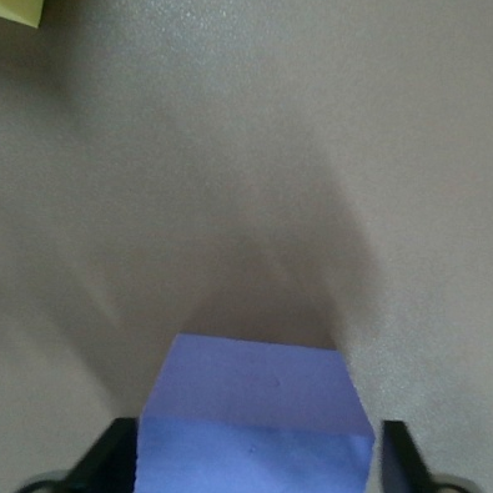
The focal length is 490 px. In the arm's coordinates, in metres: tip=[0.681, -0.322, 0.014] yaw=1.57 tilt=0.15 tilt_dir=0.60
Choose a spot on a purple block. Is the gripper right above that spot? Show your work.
Purple block: at (256, 464)
Where the gripper would land: (259, 454)
Error right in the picture ≈ -0.001 m
Error up in the picture ≈ 0.023 m, after correcting for the viewing angle (in raw pixels, the point is below the landing spot)
Picture right, in the arm's axes = (cos(yaw), sin(yaw)) = (cos(1.57), sin(1.57)) = (0.001, 1.000)
Picture up, in the arm's axes = (-sin(yaw), cos(yaw)) = (-1.000, 0.001)
Move = error right * picture right + error up * picture up = -0.001 * (0.001, 1.000) + 0.023 * (-1.000, 0.001) = (-0.023, -0.001) m
Target = tip + move = (0.681, -0.322) + (-0.023, -0.001) = (0.658, -0.323) m
Distance to move = sqrt((-0.023)^2 + (-0.001)^2) = 0.023 m
Lined up (within 0.02 m)? 0.023 >= 0.02, so no
